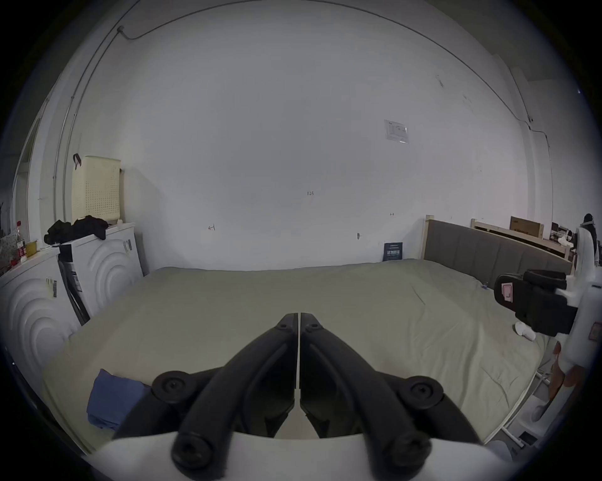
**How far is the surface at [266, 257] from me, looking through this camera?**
approximately 44.7 in

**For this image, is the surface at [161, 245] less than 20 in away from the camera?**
no

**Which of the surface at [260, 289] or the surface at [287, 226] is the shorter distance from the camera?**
the surface at [260, 289]

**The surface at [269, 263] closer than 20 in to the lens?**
no

